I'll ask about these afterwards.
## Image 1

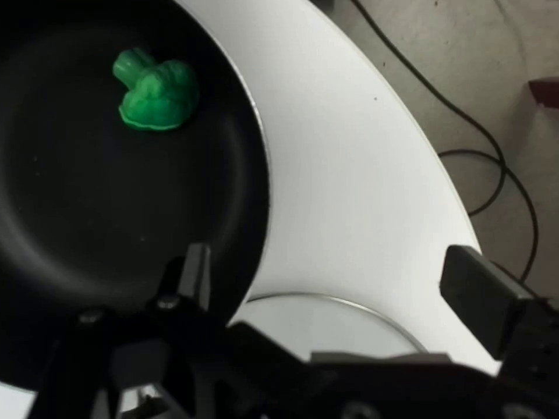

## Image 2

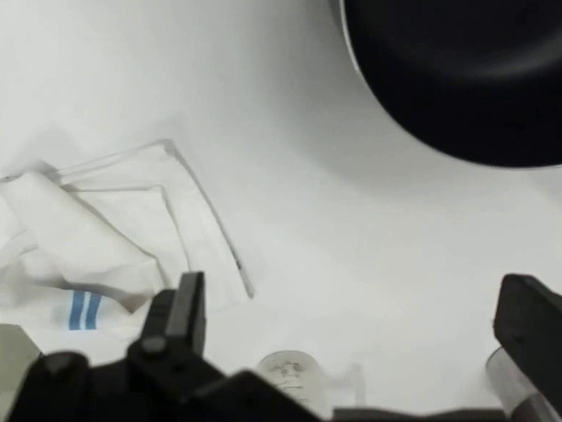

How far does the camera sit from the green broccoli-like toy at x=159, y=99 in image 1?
268 millimetres

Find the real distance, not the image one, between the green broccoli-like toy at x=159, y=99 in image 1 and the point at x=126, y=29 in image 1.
59 millimetres

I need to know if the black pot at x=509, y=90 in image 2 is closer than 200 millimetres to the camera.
no

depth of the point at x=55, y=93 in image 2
392 millimetres

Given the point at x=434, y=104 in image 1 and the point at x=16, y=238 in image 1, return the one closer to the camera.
the point at x=16, y=238 in image 1

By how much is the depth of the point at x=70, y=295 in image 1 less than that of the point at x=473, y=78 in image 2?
74 millimetres

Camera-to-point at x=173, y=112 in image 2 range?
408 millimetres

